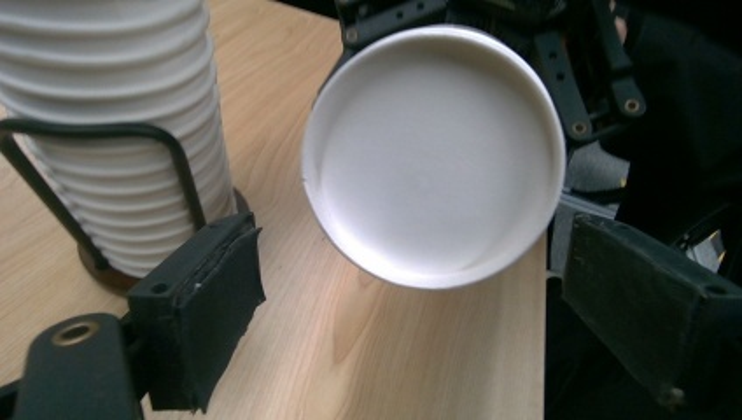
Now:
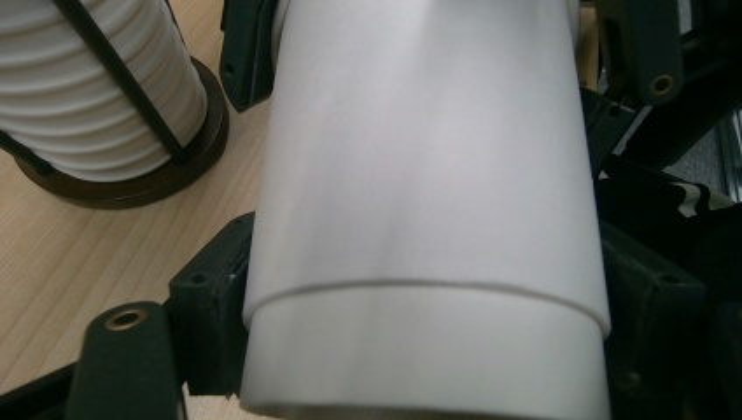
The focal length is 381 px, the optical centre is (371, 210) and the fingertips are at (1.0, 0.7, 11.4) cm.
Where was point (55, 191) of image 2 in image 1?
[105, 283]
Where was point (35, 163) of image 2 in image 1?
[96, 258]
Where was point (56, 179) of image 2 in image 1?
[109, 274]
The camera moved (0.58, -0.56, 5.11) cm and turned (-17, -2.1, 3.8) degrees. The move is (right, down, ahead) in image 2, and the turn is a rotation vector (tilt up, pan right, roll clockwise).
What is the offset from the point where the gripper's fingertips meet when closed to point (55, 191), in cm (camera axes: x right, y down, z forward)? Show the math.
Match in image 1: (105, 283)
Lens distortion: small
Without the rotation = (105, 283) rotated by (17, 2.1, -3.8) degrees = (131, 185)
Disparity in x = 131 − 55 = 76 px
Pixels from centre = 131 − 371 = -240 px
Depth = (focal length × move right − pixels from centre × move ahead) ÷ disparity = (381 × 0.58 − (-240) × 5.11) ÷ 76 = (220.98 − (-1226.4)) ÷ 76 = 1447.38 ÷ 76 = 19.0 cm
Right of the camera ≈ -15.9 cm
Down from the camera ≈ -1.0 cm
Offset = (right, down, depth) − fingertips = (-15.9, -1.0, 19.0) − (1.0, 0.7, 11.4) = (-16.9, -1.7, 7.6) cm
Between the fingers? no
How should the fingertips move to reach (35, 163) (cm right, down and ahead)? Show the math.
Match in image 1: (96, 258)
Lens distortion: small
Without the rotation = (96, 258) rotated by (17, 2.1, -3.8) degrees = (117, 162)
Disparity in x = 117 − 35 = 82 px
Pixels from centre = 117 − 371 = -254 px
Depth = (focal length × move right − pixels from centre × move ahead) ÷ disparity = (381 × 0.58 − (-254) × 5.11) ÷ 82 = (220.98 − (-1297.94)) ÷ 82 = 1518.92 ÷ 82 = 18.5 cm
Right of the camera ≈ -16.5 cm
Down from the camera ≈ -2.3 cm
Offset = (right, down, depth) − fingertips = (-16.5, -2.3, 18.5) − (1.0, 0.7, 11.4) = (-17.5, -3.0, 7.1) cm
Between the fingers? no
